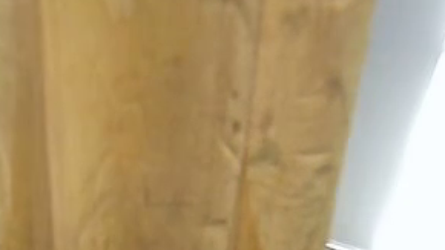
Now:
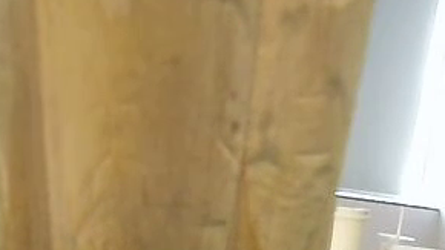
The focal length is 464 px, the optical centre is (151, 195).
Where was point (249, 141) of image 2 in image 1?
moved
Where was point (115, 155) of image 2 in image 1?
moved
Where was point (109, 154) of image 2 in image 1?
moved
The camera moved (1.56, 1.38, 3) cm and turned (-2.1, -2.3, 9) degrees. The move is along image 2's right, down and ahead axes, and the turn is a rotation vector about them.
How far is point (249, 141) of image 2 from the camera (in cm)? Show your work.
Same point in image 1: it moved, so can't triangulate
Depth by eye ≈ 5.2 cm
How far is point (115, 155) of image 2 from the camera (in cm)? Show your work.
Same point in image 1: it moved, so can't triangulate
Depth by eye ≈ 5.3 cm
